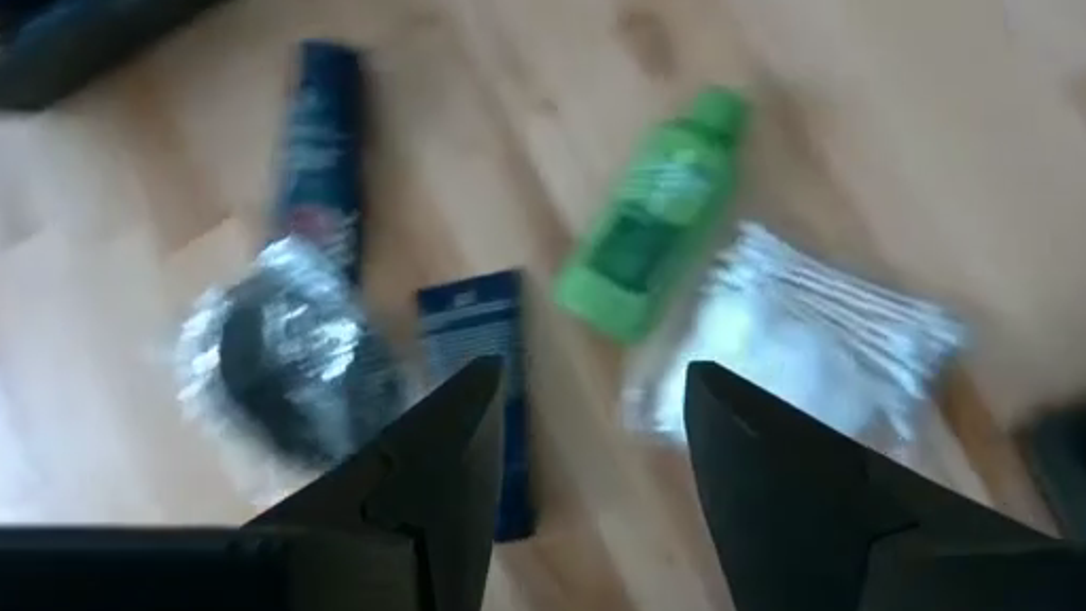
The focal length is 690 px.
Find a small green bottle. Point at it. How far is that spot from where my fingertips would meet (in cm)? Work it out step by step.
Where the fingertips would meet: at (596, 402), depth: about 11.0 cm
Small green bottle: at (620, 274), depth: about 24.9 cm
Ahead = object depth - fingertip depth = 24.9 - 11.0 = 13.9 cm
Right of the fingertips: about 2.2 cm
Down from the fingertips: about -2.2 cm
Total distance = sqrt(ahead^2 + right^2 + down^2) = sqrt(13.9^2 + 2.2^2 + (-2.2)^2) = 14.2 cm
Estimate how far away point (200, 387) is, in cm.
29.7
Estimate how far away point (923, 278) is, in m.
0.251
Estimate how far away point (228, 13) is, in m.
0.313
